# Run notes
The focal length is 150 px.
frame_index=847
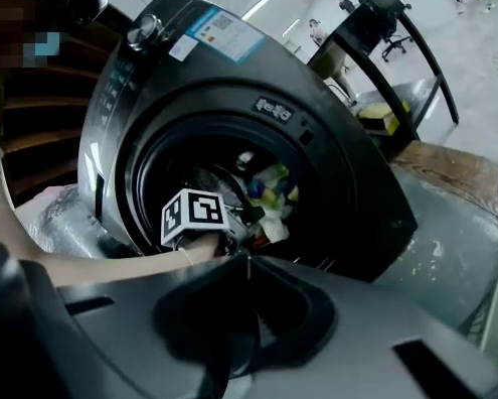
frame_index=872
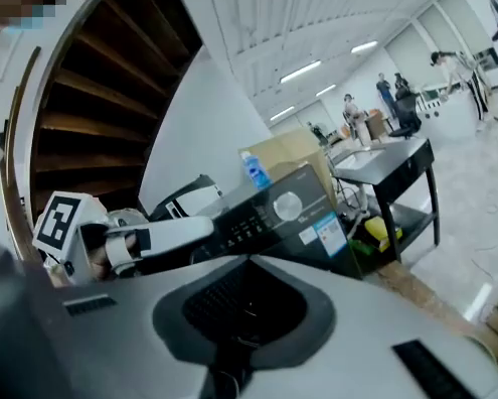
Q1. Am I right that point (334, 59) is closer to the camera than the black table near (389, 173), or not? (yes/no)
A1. no

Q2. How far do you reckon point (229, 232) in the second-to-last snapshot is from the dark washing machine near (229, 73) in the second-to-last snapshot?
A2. approx. 226 millimetres

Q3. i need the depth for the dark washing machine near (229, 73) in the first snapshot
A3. approx. 164 millimetres

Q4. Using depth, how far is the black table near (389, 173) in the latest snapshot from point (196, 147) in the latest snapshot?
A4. approx. 1660 millimetres

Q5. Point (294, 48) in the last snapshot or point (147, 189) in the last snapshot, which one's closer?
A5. point (147, 189) in the last snapshot

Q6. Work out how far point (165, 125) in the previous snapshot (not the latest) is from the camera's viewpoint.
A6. approx. 212 millimetres

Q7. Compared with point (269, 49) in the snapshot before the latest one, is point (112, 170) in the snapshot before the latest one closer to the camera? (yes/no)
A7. no

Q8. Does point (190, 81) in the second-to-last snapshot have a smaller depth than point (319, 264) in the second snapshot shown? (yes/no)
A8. yes

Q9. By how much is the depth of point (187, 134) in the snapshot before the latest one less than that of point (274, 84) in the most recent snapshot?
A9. 3006 millimetres

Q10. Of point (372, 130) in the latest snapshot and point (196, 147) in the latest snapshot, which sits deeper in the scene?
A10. point (372, 130) in the latest snapshot

